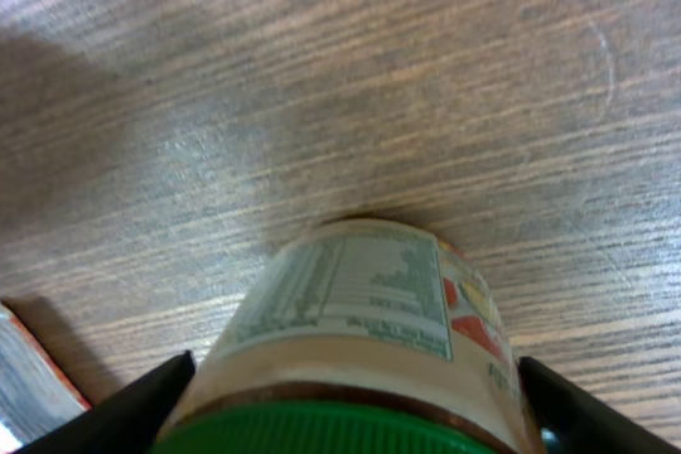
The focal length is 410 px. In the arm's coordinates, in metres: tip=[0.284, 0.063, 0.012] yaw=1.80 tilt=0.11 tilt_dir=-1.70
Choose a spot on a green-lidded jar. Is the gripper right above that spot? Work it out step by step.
Green-lidded jar: at (360, 361)
Spot straight below the gripper: (362, 313)
Offset right in the image ~ 0.004 m
Offset up in the image ~ 0.026 m (as if seen from straight overhead; perspective puts the point's pixel below the landing spot)
Image right, in the arm's axes = (cos(yaw), sin(yaw)) = (cos(1.80), sin(1.80)) = (-0.227, 0.974)
Image up, in the arm's axes = (-sin(yaw), cos(yaw)) = (-0.974, -0.227)
Move = offset right * image right + offset up * image up = 0.004 * (-0.227, 0.974) + 0.026 * (-0.974, -0.227) = (-0.026, -0.002) m
New position = tip + move = (0.284, 0.063) + (-0.026, -0.002) = (0.258, 0.061) m
Length of the move = sqrt((-0.026)**2 + (-0.002)**2) = 0.026 m
Lined up (within 0.02 m)? 0.026 >= 0.02, so no
